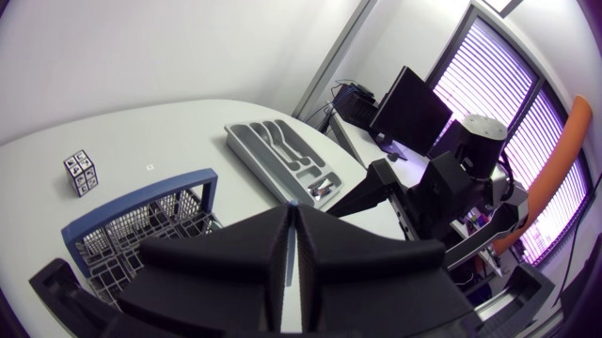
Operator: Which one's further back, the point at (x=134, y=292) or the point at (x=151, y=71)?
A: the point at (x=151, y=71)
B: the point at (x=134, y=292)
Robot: A
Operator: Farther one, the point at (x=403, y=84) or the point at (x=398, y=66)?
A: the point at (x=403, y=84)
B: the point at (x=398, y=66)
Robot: B
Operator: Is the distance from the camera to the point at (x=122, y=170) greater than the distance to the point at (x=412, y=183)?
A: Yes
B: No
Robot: B
